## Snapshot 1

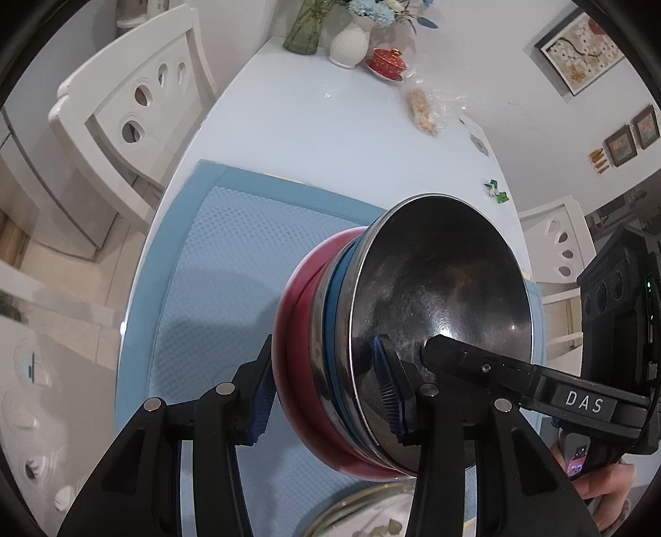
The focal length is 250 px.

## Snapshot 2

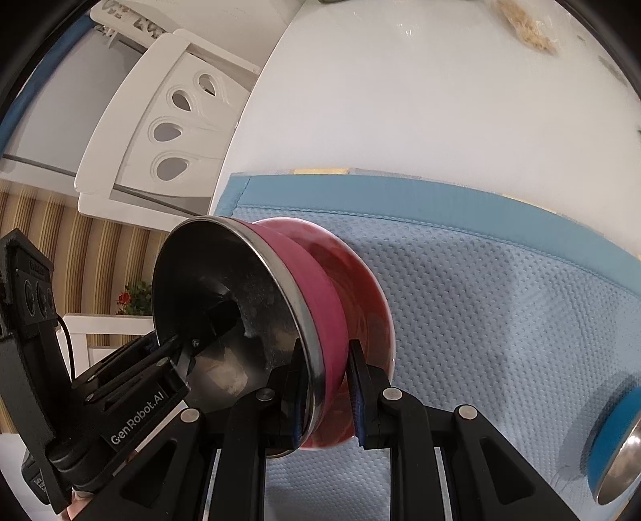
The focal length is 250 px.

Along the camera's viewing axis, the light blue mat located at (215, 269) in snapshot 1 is 0.237 m out.
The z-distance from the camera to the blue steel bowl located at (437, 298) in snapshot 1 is 0.147 m.
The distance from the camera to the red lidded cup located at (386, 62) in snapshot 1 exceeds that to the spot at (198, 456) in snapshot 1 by 0.414 m.
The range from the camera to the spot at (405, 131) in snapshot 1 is 0.457 m.
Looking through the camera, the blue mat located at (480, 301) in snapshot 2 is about 0.144 m away.
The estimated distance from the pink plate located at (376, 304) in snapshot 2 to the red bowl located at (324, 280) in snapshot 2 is 0.030 m.
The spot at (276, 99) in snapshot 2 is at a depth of 0.245 m.
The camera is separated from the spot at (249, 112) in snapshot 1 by 0.331 m.
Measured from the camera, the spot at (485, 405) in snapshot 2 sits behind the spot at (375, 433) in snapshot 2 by 0.071 m.
